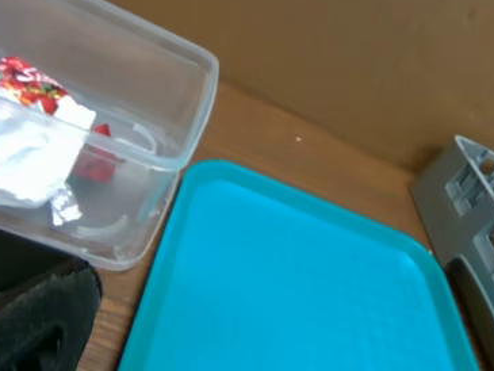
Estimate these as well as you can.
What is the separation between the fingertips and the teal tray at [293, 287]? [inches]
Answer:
From the end effector fingertips to the teal tray at [293, 287] it is 12.1 inches.
